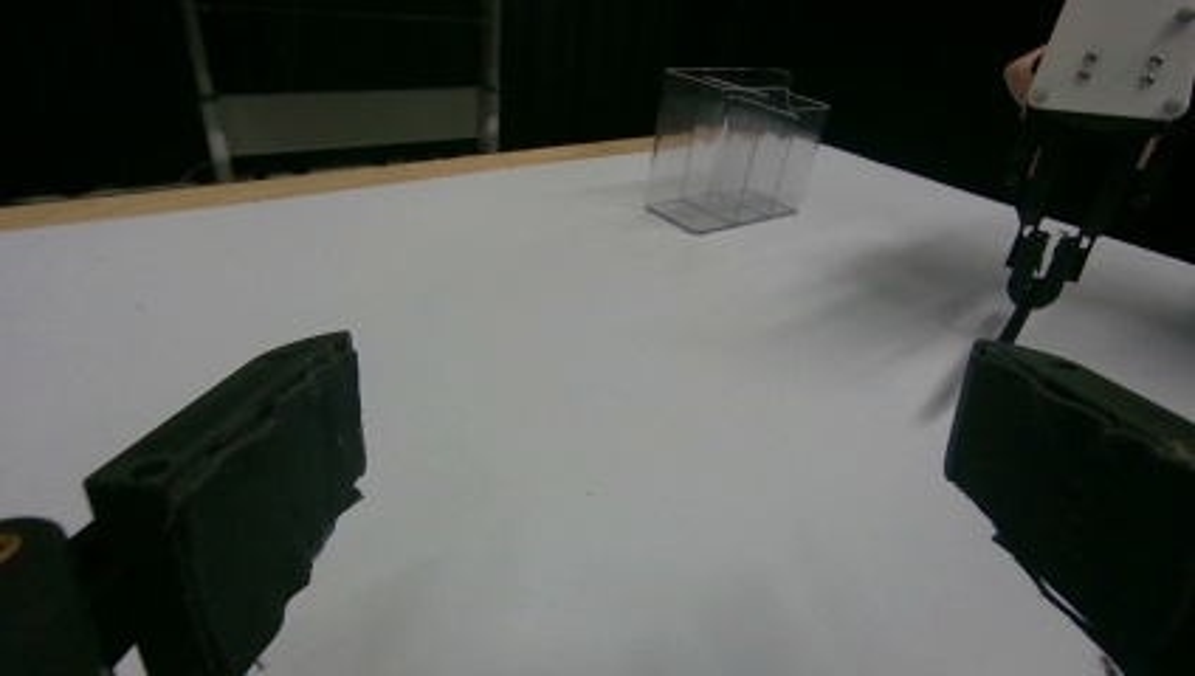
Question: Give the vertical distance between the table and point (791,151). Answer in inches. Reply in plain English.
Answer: It's 2.2 in up.

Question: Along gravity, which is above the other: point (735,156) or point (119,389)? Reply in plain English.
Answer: Point (735,156) is higher.

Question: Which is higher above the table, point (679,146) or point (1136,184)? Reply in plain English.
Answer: It's point (1136,184).

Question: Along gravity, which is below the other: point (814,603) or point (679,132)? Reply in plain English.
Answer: Point (814,603) is lower.

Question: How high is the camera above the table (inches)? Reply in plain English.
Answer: The camera is at 6.5 in.

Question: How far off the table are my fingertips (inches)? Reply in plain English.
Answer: I'd estimate 3.9 in.

